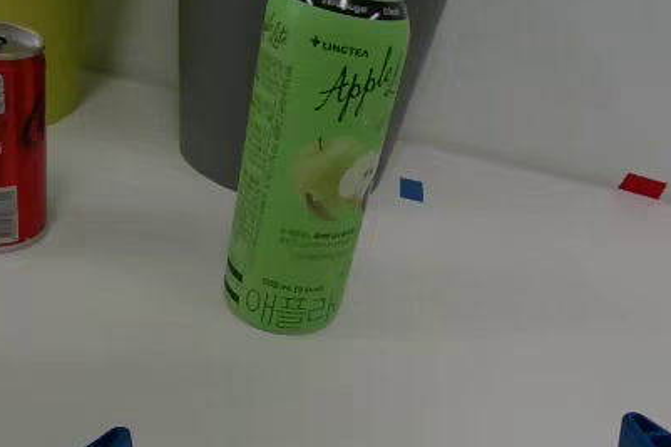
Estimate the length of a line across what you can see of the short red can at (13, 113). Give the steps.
Real size: about 10.8 cm
Opposite edges: (13, 25), (13, 246)
Size in the image = 246 - 25 = 221 px
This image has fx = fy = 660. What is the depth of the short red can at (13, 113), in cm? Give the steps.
Distance from the camera = focal length * real size / size in the image = 660 * 10.8 / 221 = 32.3 cm
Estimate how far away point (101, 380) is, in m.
0.279
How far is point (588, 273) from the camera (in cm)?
47.5
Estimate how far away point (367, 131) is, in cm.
28.3
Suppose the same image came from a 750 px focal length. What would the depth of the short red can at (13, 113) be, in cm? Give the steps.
Distance from the camera = focal length * real size / size in the image = 750 * 10.8 / 221 = 36.7 cm
